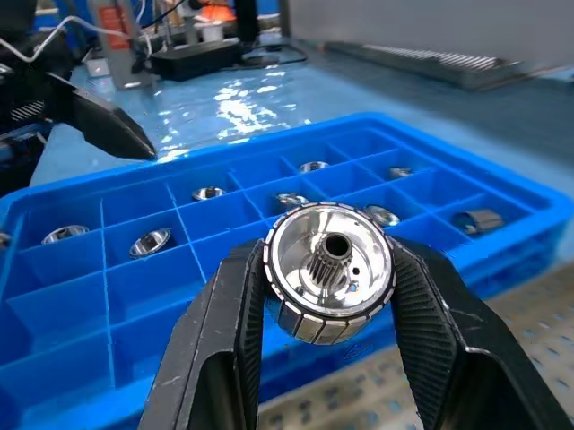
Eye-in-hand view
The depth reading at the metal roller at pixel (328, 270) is 8.5 centimetres.
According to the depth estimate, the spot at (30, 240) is 26.0 centimetres from the camera.
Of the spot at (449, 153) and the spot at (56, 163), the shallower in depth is the spot at (449, 153).
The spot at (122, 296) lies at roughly 22.5 centimetres from the camera.
